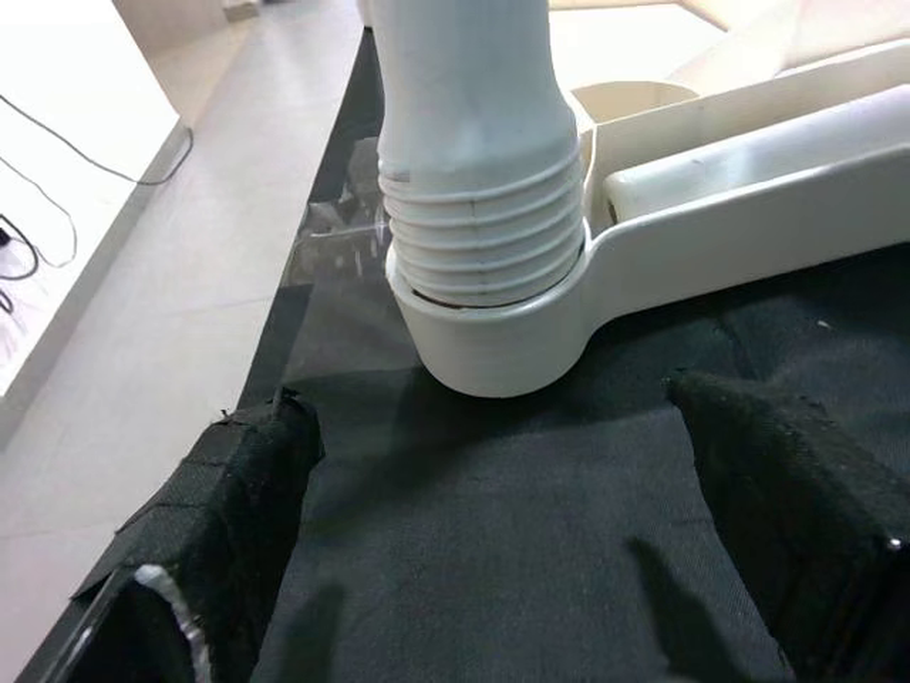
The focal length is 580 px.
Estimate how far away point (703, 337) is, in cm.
23.3
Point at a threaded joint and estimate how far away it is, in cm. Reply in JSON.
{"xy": [485, 235], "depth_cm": 16.6}
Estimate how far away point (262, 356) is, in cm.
28.4
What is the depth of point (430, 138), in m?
0.156
